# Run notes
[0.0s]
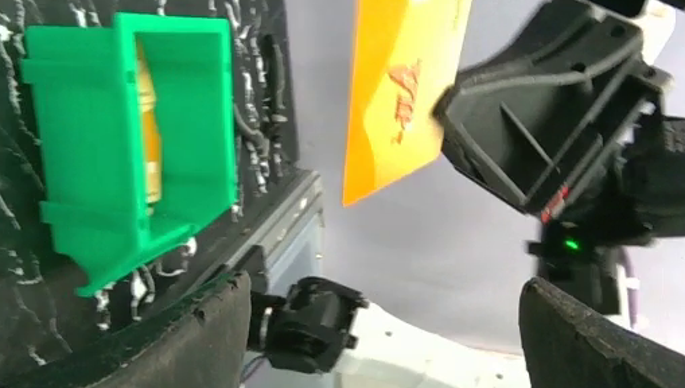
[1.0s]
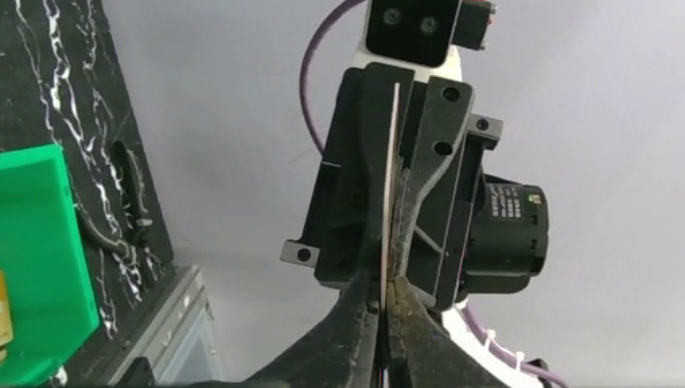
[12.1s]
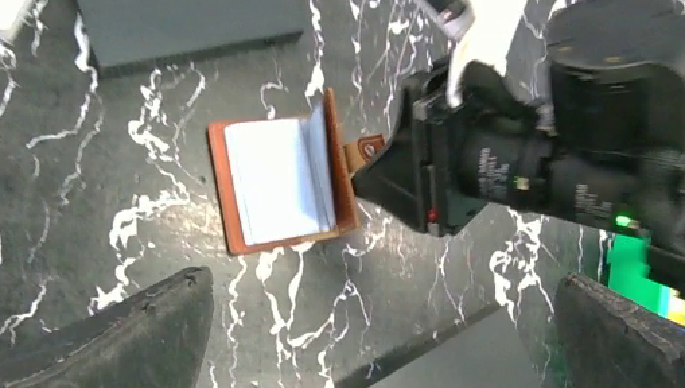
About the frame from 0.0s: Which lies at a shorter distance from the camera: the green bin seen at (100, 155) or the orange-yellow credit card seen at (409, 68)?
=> The orange-yellow credit card, I think.
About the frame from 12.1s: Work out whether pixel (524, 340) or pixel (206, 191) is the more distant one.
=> The more distant is pixel (524, 340).
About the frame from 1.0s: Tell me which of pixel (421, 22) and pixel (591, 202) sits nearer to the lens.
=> Pixel (421, 22) is nearer.
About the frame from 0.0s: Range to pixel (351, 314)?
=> The depth is 22.5 in.
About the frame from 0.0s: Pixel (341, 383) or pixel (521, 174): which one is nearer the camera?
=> Pixel (521, 174) is nearer.
